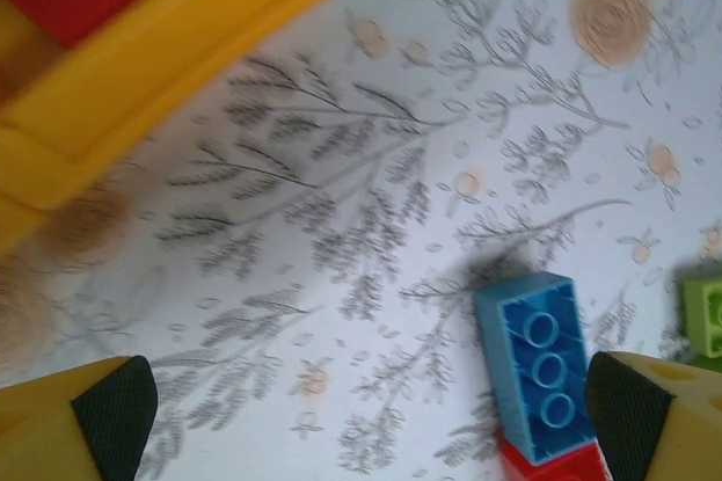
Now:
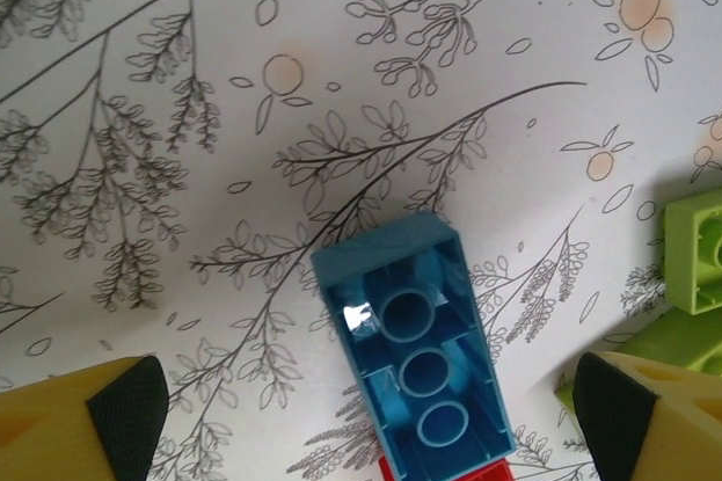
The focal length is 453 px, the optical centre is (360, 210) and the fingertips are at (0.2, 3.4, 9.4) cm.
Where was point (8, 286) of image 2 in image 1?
[296, 297]
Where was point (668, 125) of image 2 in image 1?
[681, 232]
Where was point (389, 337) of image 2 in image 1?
[531, 343]
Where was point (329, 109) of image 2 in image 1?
[488, 206]
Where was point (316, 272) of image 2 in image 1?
[474, 305]
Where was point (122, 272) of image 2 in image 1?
[360, 295]
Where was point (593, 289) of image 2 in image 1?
[640, 338]
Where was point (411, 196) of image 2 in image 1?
[530, 263]
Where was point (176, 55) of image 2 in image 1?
[414, 170]
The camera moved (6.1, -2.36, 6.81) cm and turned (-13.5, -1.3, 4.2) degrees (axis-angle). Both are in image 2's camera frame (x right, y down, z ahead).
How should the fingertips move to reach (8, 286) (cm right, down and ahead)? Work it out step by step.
In image 1: (296, 297)
Lens distortion: small
Corrected for the turn = (296, 297) rotated by (13.5, 1.3, -4.2) degrees = (310, 193)
Disparity in x = 310 − 8 = 302 px
Pixels from centre = 310 − 360 = -50 px
Depth = (focal length × move right − pixels from centre × move ahead) ÷ disparity = (453 × 6.1 − (-50) × 6.81) ÷ 302 = (2763.3 − (-340.5)) ÷ 302 = 3103.8 ÷ 302 = 10.3 cm
Right of the camera = (x − centre x) × depth ÷ focal length = (8 − 360) × 10.3 ÷ 453 = -8.0 cm
Down from the camera = (y − centre y) × depth ÷ focal length = (286 − 210) × 10.3 ÷ 453 = 1.7 cm
From the fingertips = (right, down, depth) − fingertips = (-8.0, 1.7, 10.3) − (0.2, 3.4, 9.4) = (-8.2, -1.7, 0.9) cm
Would the fingertips close on that exact spot? no
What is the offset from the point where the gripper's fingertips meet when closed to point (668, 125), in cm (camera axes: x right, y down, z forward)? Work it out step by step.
In image 1: (681, 232)
Lens distortion: small
Corrected for the turn = (681, 232) rotated by (13.5, 1.3, -4.2) degrees = (701, 99)
Disparity in x = 701 − 668 = 33 px
Pixels from centre = 701 − 360 = 341 px
Depth = (focal length × move right − pixels from centre × move ahead) ÷ disparity = (453 × 6.1 − 341 × 6.81) ÷ 33 = (2763.3 − 2322.21) ÷ 33 = 441.09 ÷ 33 = 13.4 cm
Right of the camera = (x − centre x) × depth ÷ focal length = (668 − 360) × 13.4 ÷ 453 = 9.1 cm
Down from the camera = (y − centre y) × depth ÷ focal length = (125 − 210) × 13.4 ÷ 453 = -2.5 cm
From the fingertips = (right, down, depth) − fingertips = (9.1, -2.5, 13.4) − (0.2, 3.4, 9.4) = (8.9, -5.9, 4.0) cm
Would the fingertips close on that exact spot? no
